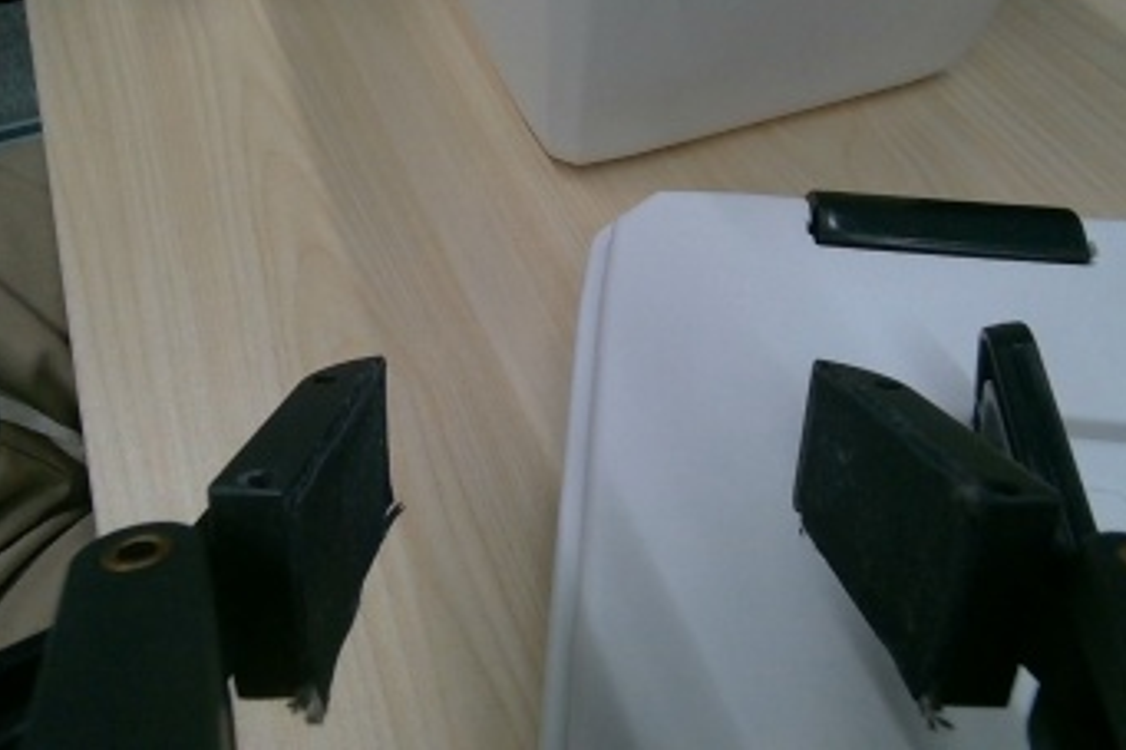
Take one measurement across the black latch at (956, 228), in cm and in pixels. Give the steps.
True span ≈ 6.7 cm
Edge pixels: (809, 218), (1085, 237)
Span in pixels = sqrt((1085 - 809)^2 + (237 - 218)^2) = 277 px
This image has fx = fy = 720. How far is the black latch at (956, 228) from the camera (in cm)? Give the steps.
Distance = focal length * true span / span in pixels = 720 * 6.7 / 277 = 17.4 cm
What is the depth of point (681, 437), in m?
0.153
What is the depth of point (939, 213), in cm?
18.0
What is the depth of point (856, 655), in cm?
13.1
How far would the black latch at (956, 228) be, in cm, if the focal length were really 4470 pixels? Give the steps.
Distance = focal length * true span / span in pixels = 4470 * 6.7 / 277 = 108.1 cm
